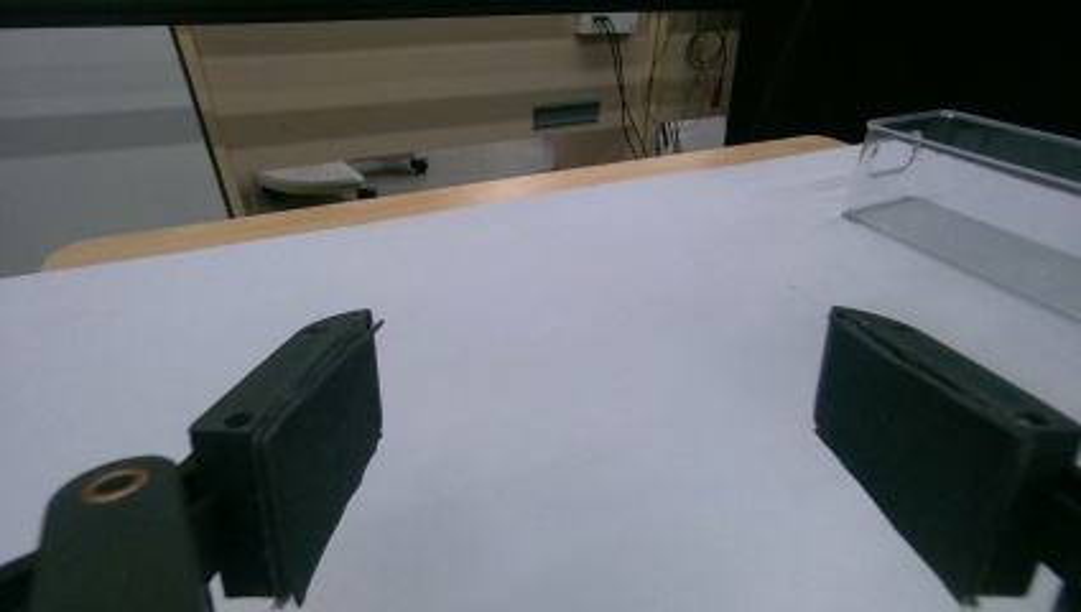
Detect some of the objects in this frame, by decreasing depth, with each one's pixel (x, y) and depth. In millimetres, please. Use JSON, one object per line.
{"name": "black cable", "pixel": [633, 138], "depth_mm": 1714}
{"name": "black cable", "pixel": [707, 67], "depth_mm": 1686}
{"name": "clear plastic container", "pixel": [1000, 202], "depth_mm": 341}

